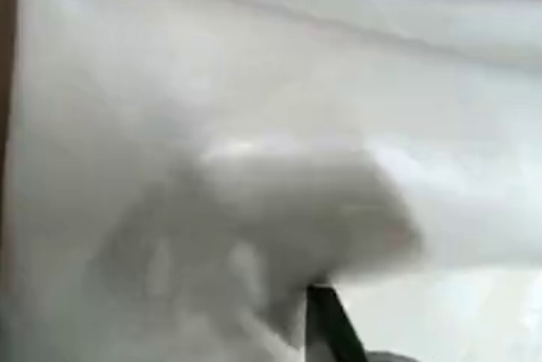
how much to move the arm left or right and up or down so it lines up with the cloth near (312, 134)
34 millimetres right, 49 millimetres up.
